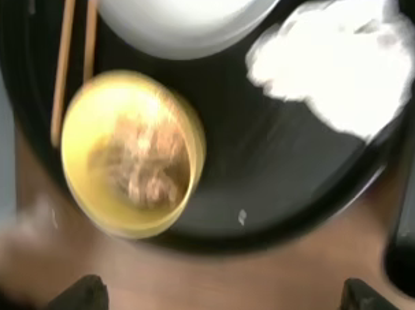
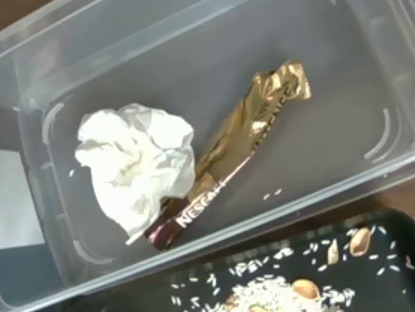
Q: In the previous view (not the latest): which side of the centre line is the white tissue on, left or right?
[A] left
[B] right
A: B
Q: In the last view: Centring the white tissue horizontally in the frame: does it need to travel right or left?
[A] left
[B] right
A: B
